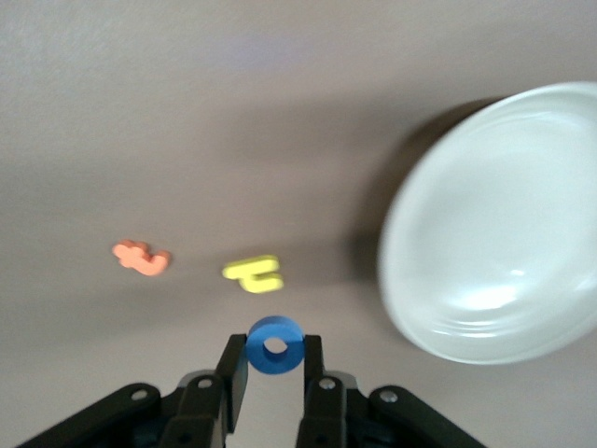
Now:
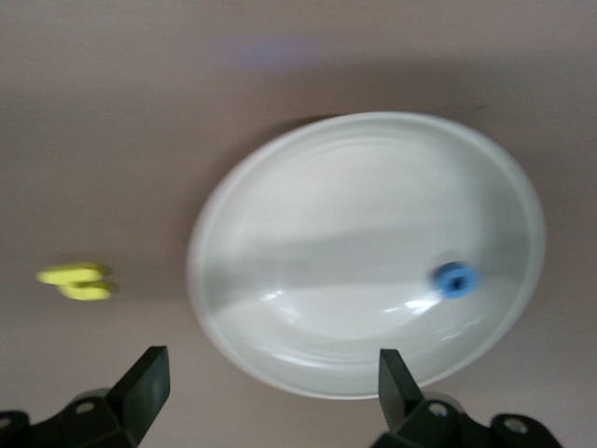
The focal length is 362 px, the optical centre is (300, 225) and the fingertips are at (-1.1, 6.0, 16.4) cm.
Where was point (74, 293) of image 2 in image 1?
[252, 286]
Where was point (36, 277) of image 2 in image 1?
[222, 273]
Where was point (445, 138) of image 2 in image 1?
out of view
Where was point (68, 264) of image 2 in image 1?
[249, 258]
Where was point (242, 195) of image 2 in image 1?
[431, 172]
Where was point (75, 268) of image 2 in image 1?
[257, 260]
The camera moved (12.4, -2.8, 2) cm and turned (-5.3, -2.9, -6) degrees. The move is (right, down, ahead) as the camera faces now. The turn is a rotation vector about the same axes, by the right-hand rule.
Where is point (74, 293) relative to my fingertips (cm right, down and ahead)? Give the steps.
Same point in image 1: (252, 286)
Lens distortion: small
With the camera's turn undone = (252, 286) rotated by (5.3, 2.9, 6) degrees = (267, 248)
Disparity in x = 267 − 74 = 193 px
Pixels from centre = 267 − 300 = -33 px
Depth = (focal length × move right − pixels from centre × move ahead) ÷ disparity = (362 × 12.4 − (-33) × 2) ÷ 193 = (4488.8 − (-66)) ÷ 193 = 4554.8 ÷ 193 = 23.6 cm
Right of the camera ≈ -14.9 cm
Down from the camera ≈ 4.5 cm
Offset = (right, down, depth) − fingertips = (-14.9, 4.5, 23.6) − (-1.1, 6.0, 16.4) = (-13.8, -1.5, 7.2) cm
Between the fingers? no
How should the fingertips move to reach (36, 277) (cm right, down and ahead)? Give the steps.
Same point in image 1: (222, 273)
Lens distortion: small
With the camera's turn undone = (222, 273) rotated by (5.3, 2.9, 6) degrees = (239, 232)
Disparity in x = 239 − 36 = 203 px
Pixels from centre = 239 − 300 = -61 px
Depth = (focal length × move right − pixels from centre × move ahead) ÷ disparity = (362 × 12.4 − (-61) × 2) ÷ 203 = (4488.8 − (-122)) ÷ 203 = 4610.8 ÷ 203 = 22.7 cm
Right of the camera ≈ -16.8 cm
Down from the camera ≈ 3.3 cm
Offset = (right, down, depth) − fingertips = (-16.8, 3.3, 22.7) − (-1.1, 6.0, 16.4) = (-15.7, -2.7, 6.3) cm
Between the fingers? no
